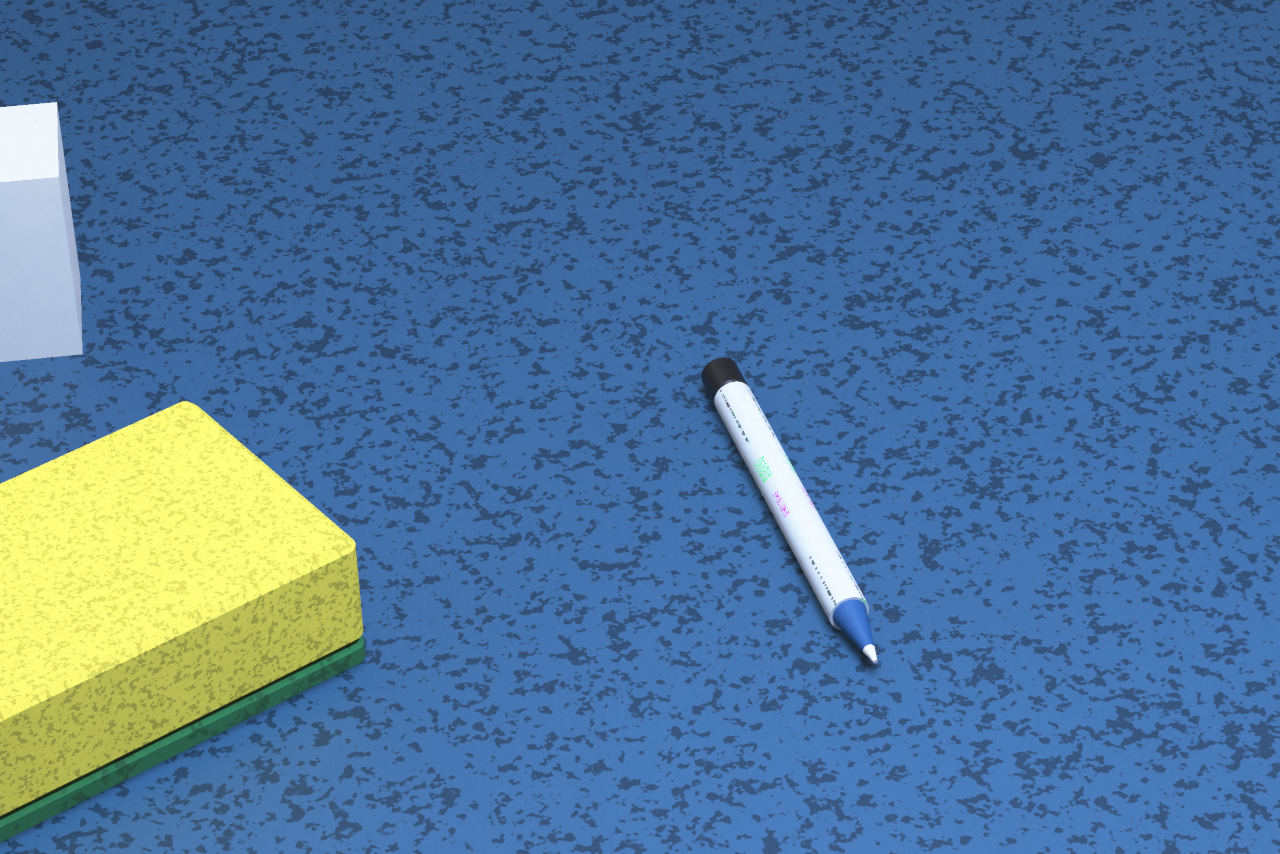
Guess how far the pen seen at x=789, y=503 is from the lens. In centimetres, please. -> approximately 95.8 cm
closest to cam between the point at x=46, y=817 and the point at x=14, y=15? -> the point at x=46, y=817
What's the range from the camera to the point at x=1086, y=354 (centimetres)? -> approximately 101.6 cm
